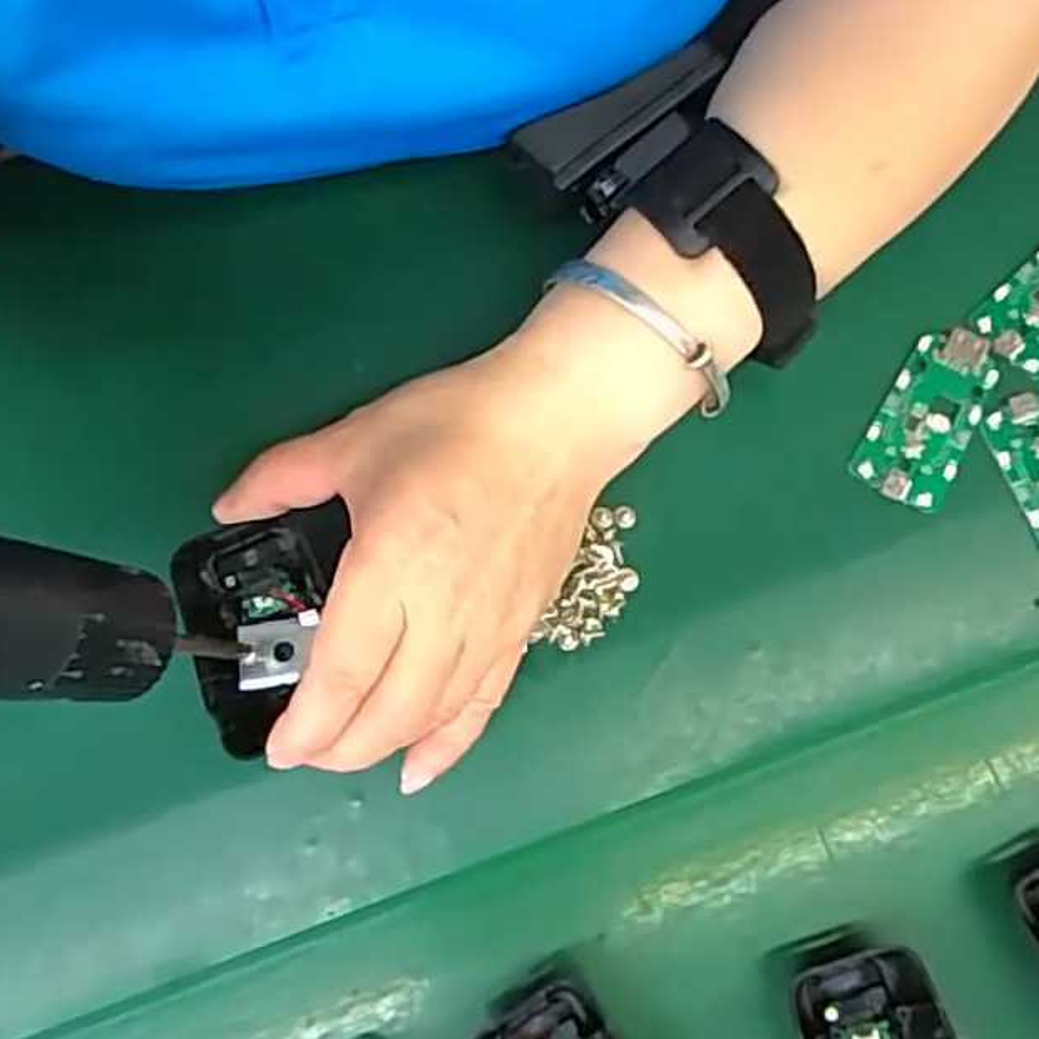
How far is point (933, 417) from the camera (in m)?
0.337
